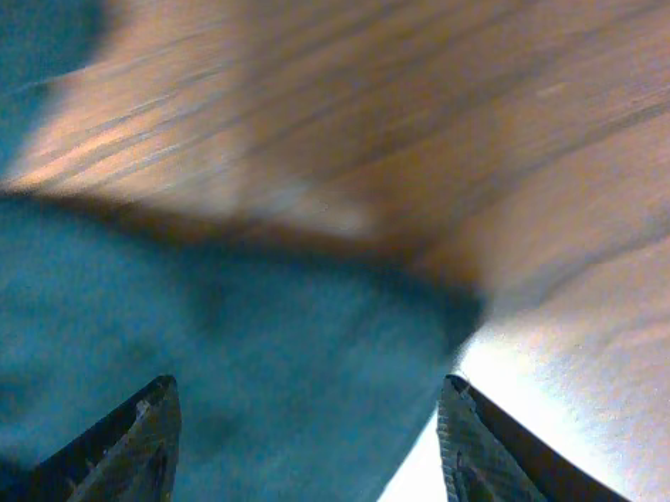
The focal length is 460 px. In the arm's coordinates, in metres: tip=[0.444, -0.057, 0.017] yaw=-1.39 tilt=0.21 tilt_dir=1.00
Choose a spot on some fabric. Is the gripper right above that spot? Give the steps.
Fabric: pixel (30, 309)
Going straight down, the gripper lands at: (323, 353)
Gap right in the image: about -0.086 m
Gap up in the image: about 0.004 m
Image right, in the arm's axes = (cos(yaw), sin(yaw)) = (cos(-1.39), sin(-1.39)) = (0.180, -0.984)
Image up, in the arm's axes = (-sin(yaw), cos(yaw)) = (0.984, 0.180)
Move = gap right * image right + gap up * image up = -0.086 * (0.180, -0.984) + 0.004 * (0.984, 0.180) = (-0.012, 0.085) m
Goal = tip + move = (0.444, -0.057) + (-0.012, 0.085) = (0.432, 0.028) m
Length of the move = sqrt((-0.012)^2 + 0.085^2) = 0.086 m
Lined up (within 0.02 m)? 0.086 >= 0.02, so no
